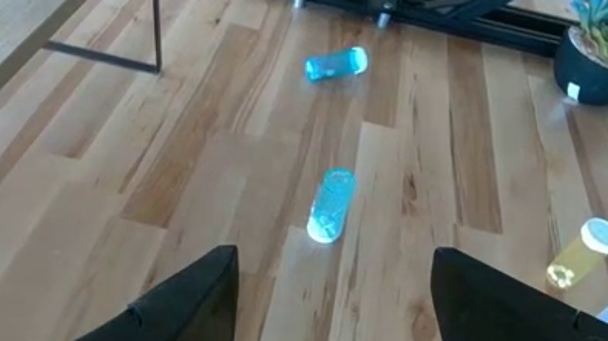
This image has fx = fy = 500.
(1) How far from the camera would you say pixel (104, 130) is in meters? Answer in JSON.
Solution: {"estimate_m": 0.427}
(2) which one closer to camera, pixel (457, 259) or pixel (298, 256)? Answer in JSON.
Solution: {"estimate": "pixel (457, 259)"}
(3) Which has the lower depth value, pixel (256, 238) or pixel (323, 147)? Answer in JSON.
Solution: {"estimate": "pixel (256, 238)"}
(4) Which has the larger distance to the camera, pixel (571, 70) or pixel (233, 176)? Answer in JSON.
Solution: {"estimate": "pixel (571, 70)"}
